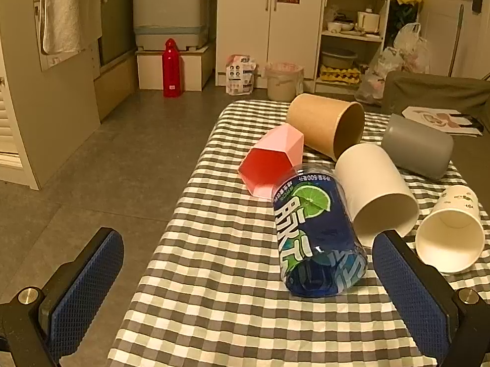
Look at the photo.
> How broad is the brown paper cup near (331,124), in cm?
7.3 centimeters
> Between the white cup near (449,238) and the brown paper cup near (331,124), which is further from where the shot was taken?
The brown paper cup
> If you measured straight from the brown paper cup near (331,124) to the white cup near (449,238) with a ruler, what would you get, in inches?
7.9 inches
